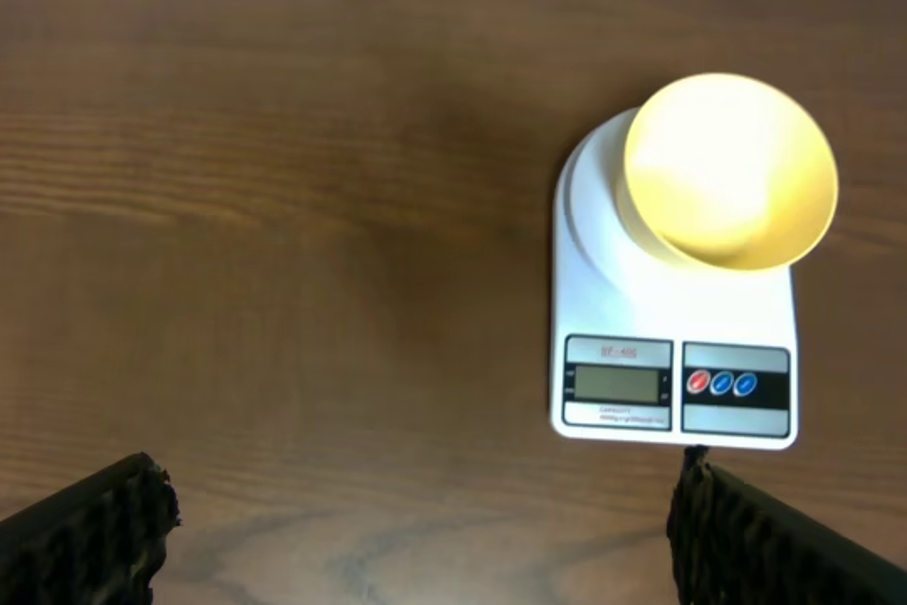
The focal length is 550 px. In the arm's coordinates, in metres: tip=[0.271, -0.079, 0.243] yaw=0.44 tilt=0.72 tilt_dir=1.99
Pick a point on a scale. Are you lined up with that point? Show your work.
Scale: at (674, 336)
Spot straight below the gripper: (413, 464)
Gap right in the image ~ 0.160 m
Gap up in the image ~ 0.078 m
Image right, in the arm's axes = (cos(yaw), sin(yaw)) = (cos(0.44), sin(0.44)) = (0.905, 0.426)
Image up, in the arm's axes = (-sin(yaw), cos(yaw)) = (-0.426, 0.905)
Move = gap right * image right + gap up * image up = 0.160 * (0.905, 0.426) + 0.078 * (-0.426, 0.905) = (0.112, 0.139) m
Target = tip + move = (0.271, -0.079) + (0.112, 0.139) = (0.383, 0.060) m
Distance to move = sqrt(0.112**2 + 0.139**2) = 0.179 m
Lined up (within 0.02 m)? 0.179 >= 0.02, so no
